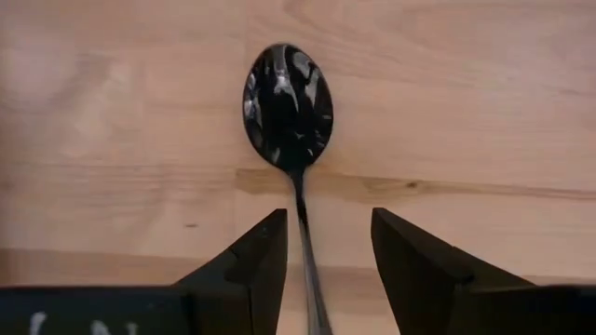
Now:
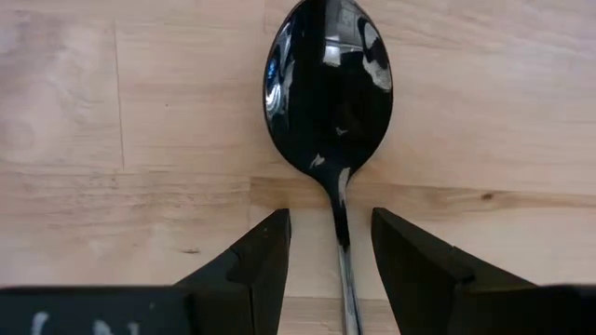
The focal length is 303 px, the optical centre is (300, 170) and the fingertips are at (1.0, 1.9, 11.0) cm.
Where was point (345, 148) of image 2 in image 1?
[303, 149]
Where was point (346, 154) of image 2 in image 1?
[303, 153]
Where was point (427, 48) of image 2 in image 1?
[360, 78]
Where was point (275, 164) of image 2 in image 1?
[253, 159]
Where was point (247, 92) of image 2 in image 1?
[232, 107]
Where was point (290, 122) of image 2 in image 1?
[262, 130]
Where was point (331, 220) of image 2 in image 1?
[294, 201]
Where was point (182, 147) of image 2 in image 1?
[187, 146]
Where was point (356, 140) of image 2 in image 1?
[309, 144]
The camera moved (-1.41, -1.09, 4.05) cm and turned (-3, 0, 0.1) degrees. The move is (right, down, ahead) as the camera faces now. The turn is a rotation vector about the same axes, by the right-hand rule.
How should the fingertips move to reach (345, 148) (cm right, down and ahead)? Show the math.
Same point in image 1: (303, 149)
Lens distortion: small
Without the rotation = (303, 149) rotated by (3, 0, -0.1) degrees = (303, 133)
Shift in x = 303 − 345 = -42 px
Pixels from centre = 303 − 300 = 3 px
Depth = (focal length × move right − pixels from centre × move ahead) / shift = (303 × (-1.41) − 3 × 4.05) / (-42) = (-427.23 − 12.15) / (-42) = -439.38 / (-42) = 10.5 cm
Right of the camera = (x − centre x) × depth / focal length = (345 − 300) × 10.5 / 303 = 1.6 cm
Down from the camera = (y − centre y) × depth / focal length = (148 − 170) × 10.5 / 303 = -0.8 cm
Offset = (right, down, depth) − fingertips = (1.6, -0.8, 10.5) − (1.0, 1.9, 11.0) = (0.6, -2.7, -0.5) cm
Between the fingers? no
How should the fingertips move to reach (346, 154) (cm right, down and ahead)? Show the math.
Same point in image 1: (303, 153)
Lens distortion: small
Without the rotation = (303, 153) rotated by (3, 0, -0.1) degrees = (303, 137)
Shift in x = 303 − 346 = -43 px
Pixels from centre = 303 − 300 = 3 px
Depth = (focal length × move right − pixels from centre × move ahead) / shift = (303 × (-1.41) − 3 × 4.05) / (-43) = (-427.23 − 12.15) / (-43) = -439.38 / (-43) = 10.2 cm
Right of the camera = (x − centre x) × depth / focal length = (346 − 300) × 10.2 / 303 = 1.5 cm
Down from the camera = (y − centre y) × depth / focal length = (154 − 170) × 10.2 / 303 = -0.5 cm
Offset = (right, down, depth) − fingertips = (1.5, -0.5, 10.2) − (1.0, 1.9, 11.0) = (0.5, -2.4, -0.8) cm
Between the fingers? no
